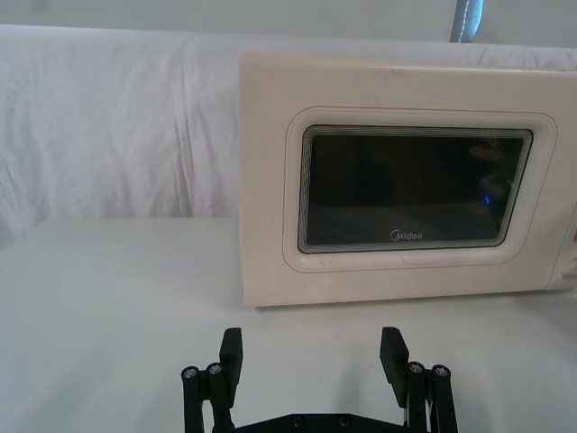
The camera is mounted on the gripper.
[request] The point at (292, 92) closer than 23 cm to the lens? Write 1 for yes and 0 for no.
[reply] 0
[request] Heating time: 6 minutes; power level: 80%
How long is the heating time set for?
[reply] 6 minutes
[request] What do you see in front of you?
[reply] I see a white microwave with a dark window on a white surface, with white fabric behind it and my black gripper fingers in the foreground.
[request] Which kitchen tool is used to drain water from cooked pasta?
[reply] A colander
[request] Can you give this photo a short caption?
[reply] A white Midea microwave stands on a white table in front of a robot gripper.
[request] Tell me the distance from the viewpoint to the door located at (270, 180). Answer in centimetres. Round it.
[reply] 31 cm
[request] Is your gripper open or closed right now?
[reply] My gripper is open.
